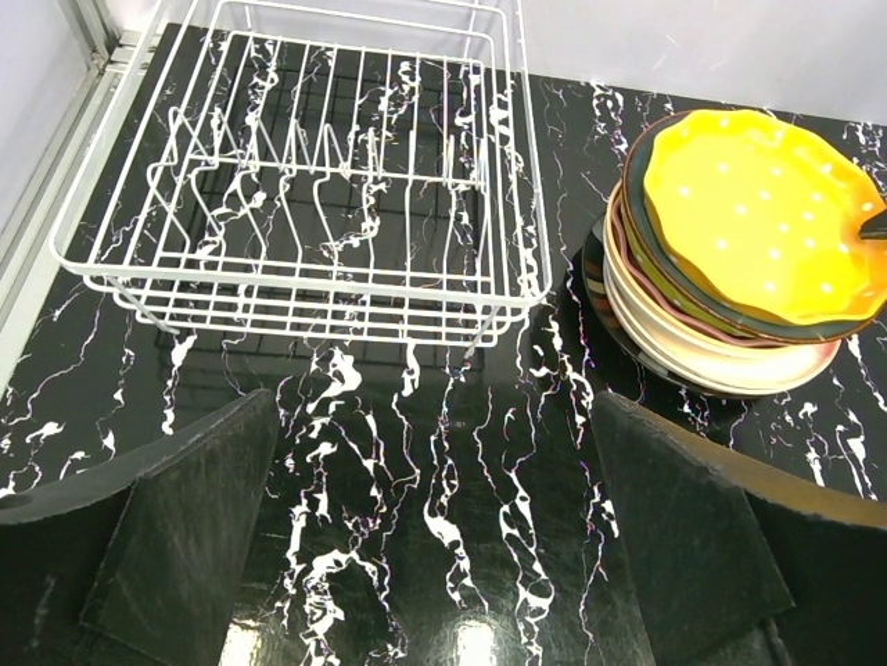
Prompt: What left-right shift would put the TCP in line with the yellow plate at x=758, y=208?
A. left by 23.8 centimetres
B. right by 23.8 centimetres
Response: B. right by 23.8 centimetres

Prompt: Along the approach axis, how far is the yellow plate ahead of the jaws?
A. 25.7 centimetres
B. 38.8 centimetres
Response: A. 25.7 centimetres

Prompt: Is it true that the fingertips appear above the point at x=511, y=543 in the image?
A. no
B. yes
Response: B. yes

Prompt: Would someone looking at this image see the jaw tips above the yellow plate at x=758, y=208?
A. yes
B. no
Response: B. no

